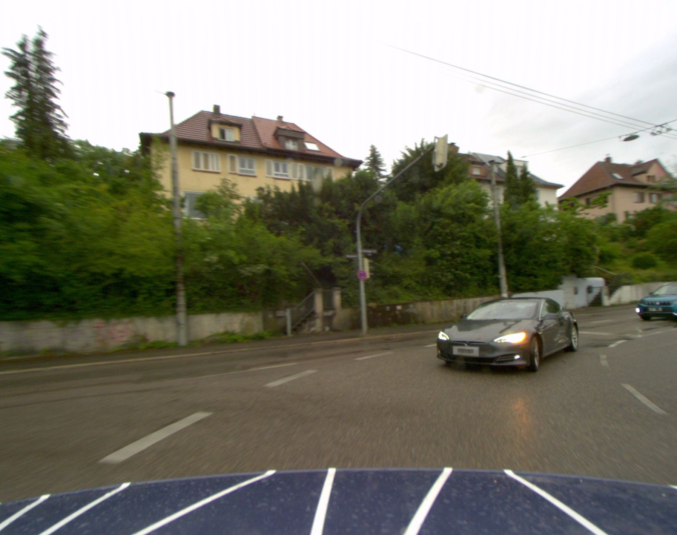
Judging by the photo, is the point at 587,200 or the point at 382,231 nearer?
the point at 382,231

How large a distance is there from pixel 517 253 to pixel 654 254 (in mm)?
21811

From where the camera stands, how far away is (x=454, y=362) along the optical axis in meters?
7.16

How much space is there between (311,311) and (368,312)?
2.74 m

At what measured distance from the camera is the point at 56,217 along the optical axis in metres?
10.2

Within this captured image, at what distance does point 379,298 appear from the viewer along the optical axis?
1733cm

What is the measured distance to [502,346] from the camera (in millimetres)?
6506

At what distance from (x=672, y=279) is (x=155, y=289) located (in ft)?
118

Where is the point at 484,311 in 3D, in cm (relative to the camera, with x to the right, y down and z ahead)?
(850, 259, 1997)

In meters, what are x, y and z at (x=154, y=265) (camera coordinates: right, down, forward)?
(-6.38, -0.05, 11.86)

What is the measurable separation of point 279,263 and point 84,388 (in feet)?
25.8

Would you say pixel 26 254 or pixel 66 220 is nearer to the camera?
pixel 26 254

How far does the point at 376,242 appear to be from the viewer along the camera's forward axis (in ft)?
59.9

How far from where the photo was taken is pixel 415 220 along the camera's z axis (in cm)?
1800

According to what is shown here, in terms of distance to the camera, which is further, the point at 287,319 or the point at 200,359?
the point at 287,319

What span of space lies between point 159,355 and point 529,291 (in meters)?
20.6

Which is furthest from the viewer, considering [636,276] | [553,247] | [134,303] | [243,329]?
[636,276]

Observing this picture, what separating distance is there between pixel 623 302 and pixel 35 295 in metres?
33.7

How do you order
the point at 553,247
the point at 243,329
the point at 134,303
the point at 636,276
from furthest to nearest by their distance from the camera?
the point at 636,276 > the point at 553,247 > the point at 243,329 > the point at 134,303

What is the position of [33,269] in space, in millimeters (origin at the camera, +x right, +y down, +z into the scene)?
(-8961, 83, 9945)

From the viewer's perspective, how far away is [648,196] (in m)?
44.1

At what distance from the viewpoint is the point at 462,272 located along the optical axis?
1949cm

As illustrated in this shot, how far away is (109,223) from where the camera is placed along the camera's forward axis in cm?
1237
